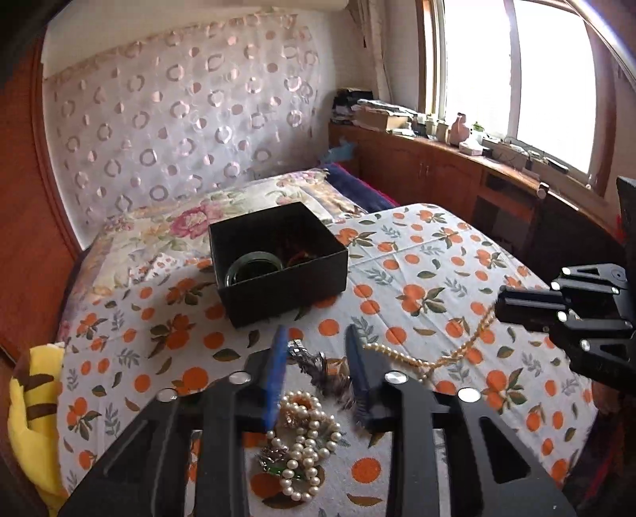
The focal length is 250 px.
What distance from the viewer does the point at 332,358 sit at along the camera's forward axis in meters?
0.208

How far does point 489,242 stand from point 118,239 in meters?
1.336

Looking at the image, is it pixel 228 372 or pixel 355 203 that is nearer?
pixel 228 372

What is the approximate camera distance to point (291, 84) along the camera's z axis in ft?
5.254

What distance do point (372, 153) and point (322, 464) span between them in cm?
191.0

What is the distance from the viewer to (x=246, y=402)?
0.068 m

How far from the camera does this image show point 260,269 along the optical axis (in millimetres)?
285

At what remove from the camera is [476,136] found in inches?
46.01

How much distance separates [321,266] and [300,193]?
1006 millimetres

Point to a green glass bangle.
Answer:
(254, 271)

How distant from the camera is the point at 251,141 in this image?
1791mm

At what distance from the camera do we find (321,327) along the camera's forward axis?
0.771 ft

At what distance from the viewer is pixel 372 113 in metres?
1.525

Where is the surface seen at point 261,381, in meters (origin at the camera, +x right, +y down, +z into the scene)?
(-0.018, 0.037, 0.074)

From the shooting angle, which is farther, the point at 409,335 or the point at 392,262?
the point at 392,262

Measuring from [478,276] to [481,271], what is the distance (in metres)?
0.014

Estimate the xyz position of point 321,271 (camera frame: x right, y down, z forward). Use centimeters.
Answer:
(0.4, 0.0, 23.3)

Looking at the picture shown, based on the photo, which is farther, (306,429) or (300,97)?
(300,97)
